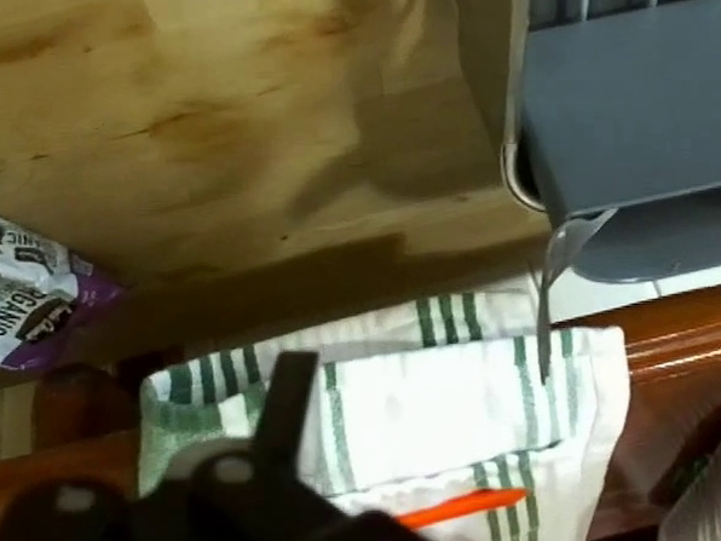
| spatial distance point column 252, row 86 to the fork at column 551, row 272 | 19.1 cm |
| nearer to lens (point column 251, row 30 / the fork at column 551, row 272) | the fork at column 551, row 272 |
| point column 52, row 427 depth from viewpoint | 46.7 cm |
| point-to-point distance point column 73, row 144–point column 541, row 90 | 23.5 cm |
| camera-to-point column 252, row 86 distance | 43.9 cm |
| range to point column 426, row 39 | 43.6 cm |
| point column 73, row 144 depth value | 44.5 cm |
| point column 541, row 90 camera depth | 34.6 cm |
